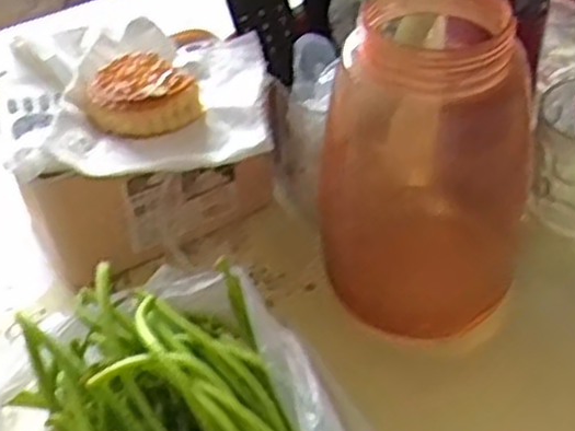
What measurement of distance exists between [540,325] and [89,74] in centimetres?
33.7

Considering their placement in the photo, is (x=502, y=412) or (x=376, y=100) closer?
(x=376, y=100)

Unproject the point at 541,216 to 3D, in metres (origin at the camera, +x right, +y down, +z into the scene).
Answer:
(0.179, 0.001, 0.559)

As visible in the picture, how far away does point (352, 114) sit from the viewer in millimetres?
420

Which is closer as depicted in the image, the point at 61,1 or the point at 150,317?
the point at 150,317

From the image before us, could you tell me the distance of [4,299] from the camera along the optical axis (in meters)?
0.551

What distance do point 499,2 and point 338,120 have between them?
0.344ft

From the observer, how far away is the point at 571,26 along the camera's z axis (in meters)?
0.708

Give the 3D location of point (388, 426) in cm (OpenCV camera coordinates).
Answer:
(6.9, 14.4, 55.4)

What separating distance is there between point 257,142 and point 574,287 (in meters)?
0.233

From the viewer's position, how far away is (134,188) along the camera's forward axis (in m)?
0.522

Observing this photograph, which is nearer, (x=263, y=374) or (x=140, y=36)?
(x=263, y=374)

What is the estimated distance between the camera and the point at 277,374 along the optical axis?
41.6cm

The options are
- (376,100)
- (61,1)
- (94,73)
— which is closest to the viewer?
(376,100)

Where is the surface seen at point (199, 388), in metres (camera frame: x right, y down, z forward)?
(-0.041, 0.081, 0.386)

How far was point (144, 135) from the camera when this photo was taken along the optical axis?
494 mm

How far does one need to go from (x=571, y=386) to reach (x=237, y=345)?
0.243 metres

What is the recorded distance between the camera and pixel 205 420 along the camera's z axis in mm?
375

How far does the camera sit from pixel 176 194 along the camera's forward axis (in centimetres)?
55.1

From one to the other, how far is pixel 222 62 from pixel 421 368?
0.248 meters

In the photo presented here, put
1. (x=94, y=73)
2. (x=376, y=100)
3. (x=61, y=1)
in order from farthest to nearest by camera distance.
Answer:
1. (x=61, y=1)
2. (x=94, y=73)
3. (x=376, y=100)

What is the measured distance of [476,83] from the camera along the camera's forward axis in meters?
0.395
